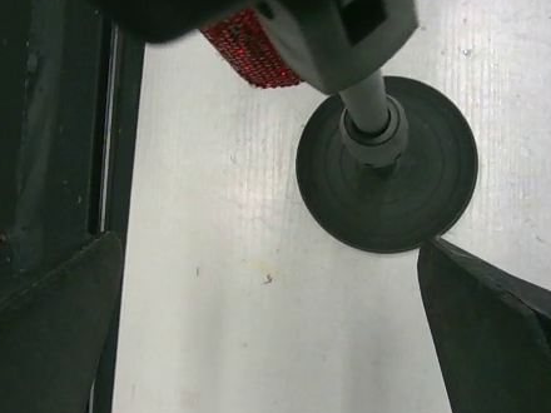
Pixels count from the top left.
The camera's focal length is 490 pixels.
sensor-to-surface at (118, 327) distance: 35cm.
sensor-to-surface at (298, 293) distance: 32cm.
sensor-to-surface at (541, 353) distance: 8cm.
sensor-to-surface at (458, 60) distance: 30cm.
